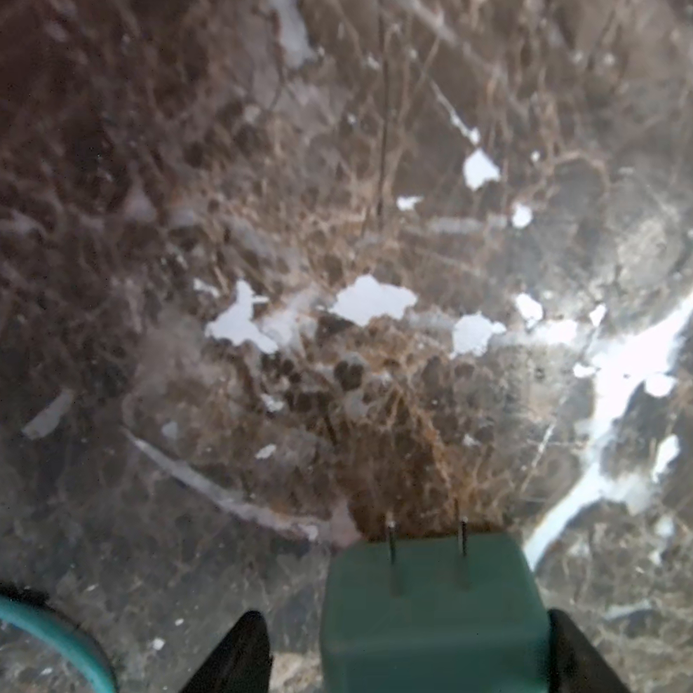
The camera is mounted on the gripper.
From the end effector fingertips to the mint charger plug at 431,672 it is 1.4 cm.
